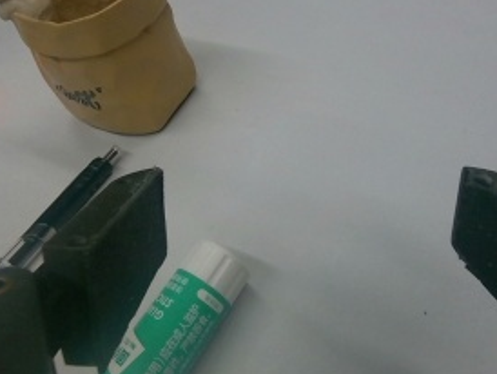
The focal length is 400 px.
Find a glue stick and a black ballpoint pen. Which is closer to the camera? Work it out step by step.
Glue stick: pixel (165, 342), depth ≈ 13.2 cm
Black ballpoint pen: pixel (87, 182), depth ≈ 20.5 cm
Depths: 13.2 < 20.5
Answer: glue stick
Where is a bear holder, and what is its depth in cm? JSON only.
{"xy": [120, 89], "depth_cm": 20.2}
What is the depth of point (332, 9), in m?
0.282
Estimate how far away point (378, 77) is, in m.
0.229
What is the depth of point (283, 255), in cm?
16.8
